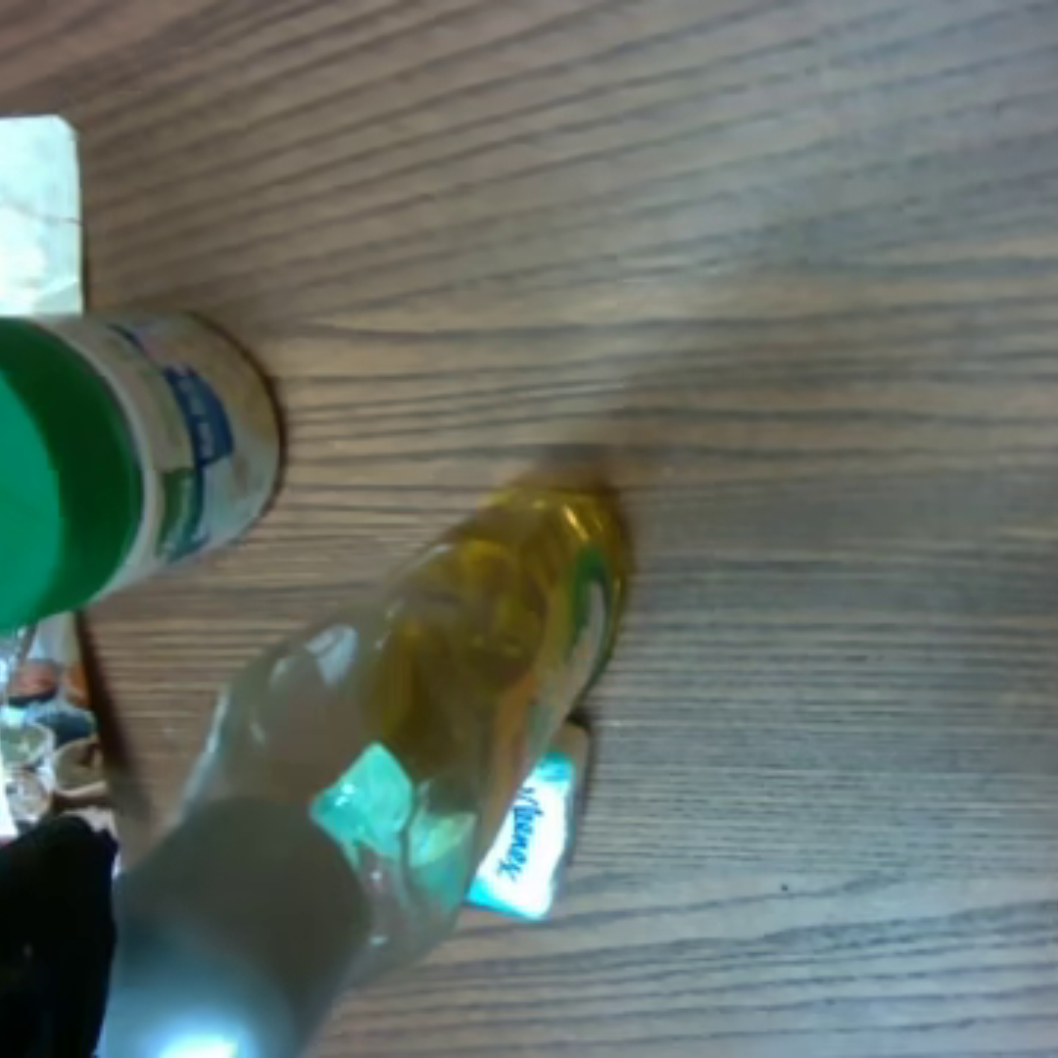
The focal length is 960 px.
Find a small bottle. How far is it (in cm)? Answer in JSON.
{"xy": [30, 456], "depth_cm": 18.4}
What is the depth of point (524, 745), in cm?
16.8
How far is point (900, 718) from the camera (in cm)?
24.7
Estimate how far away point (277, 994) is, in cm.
10.2
